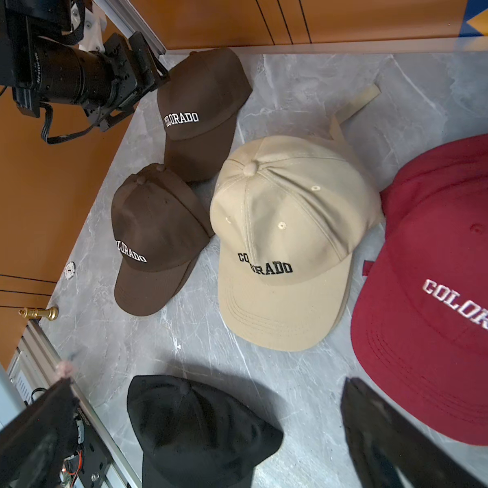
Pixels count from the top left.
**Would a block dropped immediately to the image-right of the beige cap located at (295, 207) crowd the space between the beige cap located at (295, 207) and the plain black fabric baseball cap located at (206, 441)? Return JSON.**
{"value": "no"}

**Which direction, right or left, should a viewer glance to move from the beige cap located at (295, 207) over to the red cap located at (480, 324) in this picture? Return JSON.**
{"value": "right"}

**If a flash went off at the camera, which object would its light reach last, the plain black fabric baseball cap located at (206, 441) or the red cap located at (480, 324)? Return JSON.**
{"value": "the plain black fabric baseball cap"}

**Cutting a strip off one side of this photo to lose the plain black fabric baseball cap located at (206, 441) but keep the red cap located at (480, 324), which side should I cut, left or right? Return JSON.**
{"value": "left"}

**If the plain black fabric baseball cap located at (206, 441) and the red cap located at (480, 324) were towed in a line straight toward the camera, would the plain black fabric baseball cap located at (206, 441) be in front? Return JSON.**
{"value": "no"}

